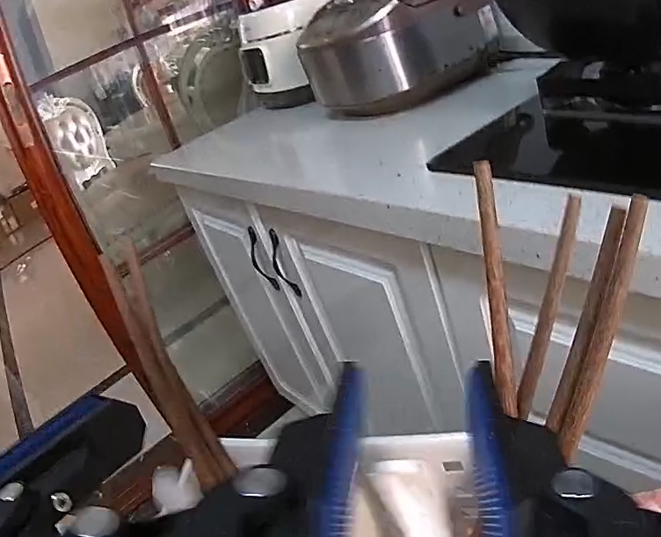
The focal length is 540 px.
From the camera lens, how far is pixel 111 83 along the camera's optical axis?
1.18 meters

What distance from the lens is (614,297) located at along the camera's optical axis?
0.13m

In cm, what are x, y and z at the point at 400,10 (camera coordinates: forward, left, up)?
(72.5, -9.3, 37.7)

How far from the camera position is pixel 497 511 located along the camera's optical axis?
75 mm

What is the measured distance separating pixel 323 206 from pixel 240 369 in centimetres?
106.2

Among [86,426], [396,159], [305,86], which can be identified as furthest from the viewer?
[305,86]

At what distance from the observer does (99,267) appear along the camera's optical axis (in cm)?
121.3

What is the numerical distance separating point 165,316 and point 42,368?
136.5 cm

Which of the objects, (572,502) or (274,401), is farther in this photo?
(274,401)

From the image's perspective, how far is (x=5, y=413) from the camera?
2.06 meters

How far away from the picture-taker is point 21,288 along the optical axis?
11.296ft

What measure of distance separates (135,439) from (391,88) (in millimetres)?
733

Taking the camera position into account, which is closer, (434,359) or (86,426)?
(86,426)

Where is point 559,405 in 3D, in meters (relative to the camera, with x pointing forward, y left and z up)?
(0.150, -0.068, -0.042)

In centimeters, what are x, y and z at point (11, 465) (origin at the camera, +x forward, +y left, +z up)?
(12.1, 8.8, -5.3)

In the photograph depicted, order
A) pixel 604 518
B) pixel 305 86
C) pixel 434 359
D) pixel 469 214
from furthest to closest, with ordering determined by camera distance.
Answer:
pixel 305 86 > pixel 434 359 > pixel 469 214 > pixel 604 518

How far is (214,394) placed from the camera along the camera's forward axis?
1549 millimetres

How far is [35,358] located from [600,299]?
2.82 metres

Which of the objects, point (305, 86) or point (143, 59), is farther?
point (143, 59)

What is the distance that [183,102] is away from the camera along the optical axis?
131.1cm

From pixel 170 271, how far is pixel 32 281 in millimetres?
2708

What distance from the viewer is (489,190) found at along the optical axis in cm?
15.9

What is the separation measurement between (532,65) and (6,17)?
1.11 metres
